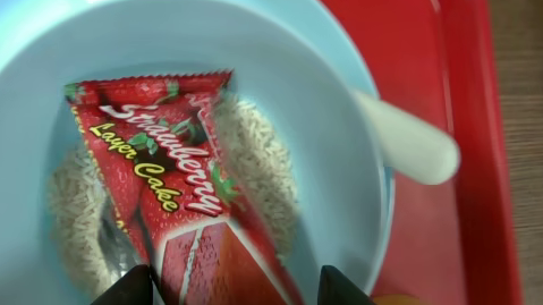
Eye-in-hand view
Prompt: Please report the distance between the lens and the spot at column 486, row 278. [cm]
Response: Roughly 17.9 cm

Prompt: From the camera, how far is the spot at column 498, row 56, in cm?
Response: Roughly 20.4 cm

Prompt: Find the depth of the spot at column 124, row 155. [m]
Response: Roughly 0.097 m

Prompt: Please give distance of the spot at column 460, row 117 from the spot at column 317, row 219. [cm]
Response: Roughly 9.1 cm

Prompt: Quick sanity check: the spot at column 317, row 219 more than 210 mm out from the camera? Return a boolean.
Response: False

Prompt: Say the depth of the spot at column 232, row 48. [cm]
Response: Roughly 12.4 cm

